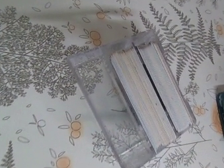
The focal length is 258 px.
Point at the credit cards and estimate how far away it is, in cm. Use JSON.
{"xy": [148, 92], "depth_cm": 21.3}
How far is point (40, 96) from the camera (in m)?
0.24
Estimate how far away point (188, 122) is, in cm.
24.4
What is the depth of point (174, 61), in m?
0.31
